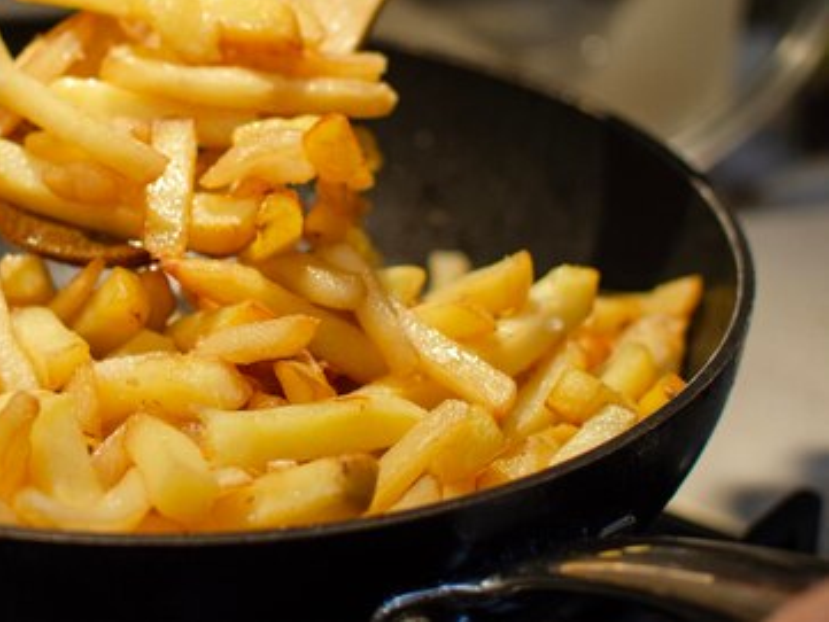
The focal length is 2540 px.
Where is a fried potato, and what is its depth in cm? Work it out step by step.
Location: (246, 88)
Edge pixels: (102, 70), (393, 104)
Apparent size = √((393 - 102)² + (104 - 70)²) = 293 px
Real size ≈ 6.5 cm
Distance = focal length × real size / apparent size = 2540 × 6.5 / 293 = 56.3 cm
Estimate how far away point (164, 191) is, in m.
0.55
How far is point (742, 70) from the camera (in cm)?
80.6
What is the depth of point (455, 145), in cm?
66.3
